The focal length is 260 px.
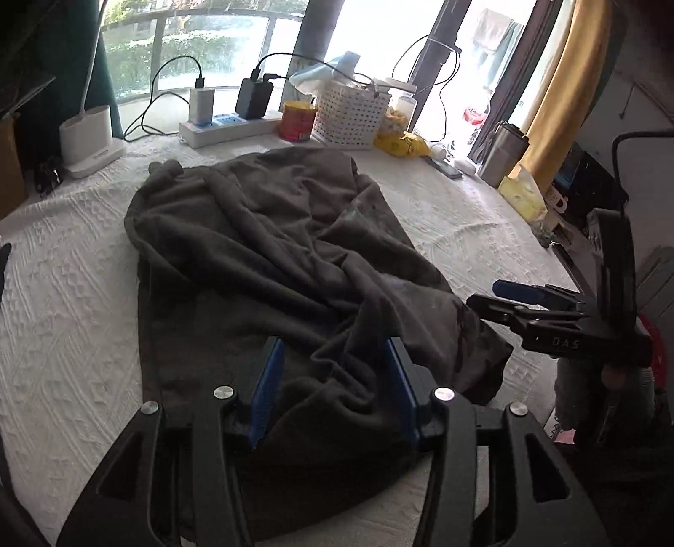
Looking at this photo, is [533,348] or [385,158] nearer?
[533,348]

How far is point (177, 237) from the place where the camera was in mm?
161

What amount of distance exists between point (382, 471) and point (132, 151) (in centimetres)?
46.2

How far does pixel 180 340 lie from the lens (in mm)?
138

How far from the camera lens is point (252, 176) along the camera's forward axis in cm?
22.5

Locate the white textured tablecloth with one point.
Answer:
(72, 302)

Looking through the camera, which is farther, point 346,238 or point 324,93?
point 324,93

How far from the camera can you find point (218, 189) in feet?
0.646

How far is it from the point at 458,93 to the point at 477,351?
66.9 cm

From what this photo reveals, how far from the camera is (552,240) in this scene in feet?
1.293

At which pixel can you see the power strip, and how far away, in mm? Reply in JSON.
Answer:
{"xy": [228, 123], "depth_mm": 316}

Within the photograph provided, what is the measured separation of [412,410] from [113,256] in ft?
0.773

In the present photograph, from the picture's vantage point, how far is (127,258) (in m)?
0.164

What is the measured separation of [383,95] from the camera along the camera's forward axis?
0.342 metres

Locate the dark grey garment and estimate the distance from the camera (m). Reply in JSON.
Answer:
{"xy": [270, 260], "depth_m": 0.177}

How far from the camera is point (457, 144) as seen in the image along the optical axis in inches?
22.14

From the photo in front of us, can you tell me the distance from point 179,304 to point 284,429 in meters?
0.107

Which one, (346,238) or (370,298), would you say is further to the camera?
(346,238)

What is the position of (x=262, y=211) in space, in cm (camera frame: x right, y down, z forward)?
(-5.9, -5.6, 20.2)

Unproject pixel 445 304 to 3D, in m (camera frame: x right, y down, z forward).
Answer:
(0.083, 0.019, 0.179)
